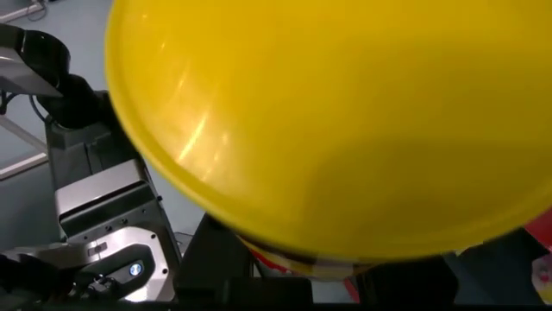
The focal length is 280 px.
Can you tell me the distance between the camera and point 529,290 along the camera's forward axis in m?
0.556

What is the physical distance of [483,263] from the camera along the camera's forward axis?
0.588 m

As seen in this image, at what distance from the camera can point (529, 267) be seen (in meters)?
0.574

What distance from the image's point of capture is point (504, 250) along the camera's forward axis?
0.593 meters

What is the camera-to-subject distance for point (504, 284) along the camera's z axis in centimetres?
56.6

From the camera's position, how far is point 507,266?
0.580 metres

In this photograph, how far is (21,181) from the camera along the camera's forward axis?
1.510 metres
